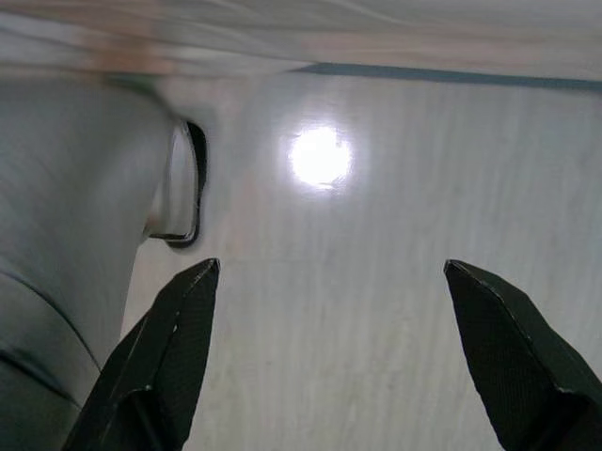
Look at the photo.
Compare the depth of point 166,338 and point 357,140. Which is farther?
Point 357,140

Compare the depth of point 403,259 and point 209,312. Which is farther?
Point 403,259

distance camera the pale floor seen at 377,282
66.2 centimeters

Check whether the distance from the camera to point 443,224 is below 30 centimeters.
No

Compute the norm of the vector from point 209,312 to the pale floor seen at 377,282.
58.9 centimeters

Please estimate how far point 166,338 lies from point 357,140.
54.9 centimeters

What's the camera's distance to point 198,248?
60.9 centimeters

Find the distance between point 285,273 and the camera.
64.4 centimeters

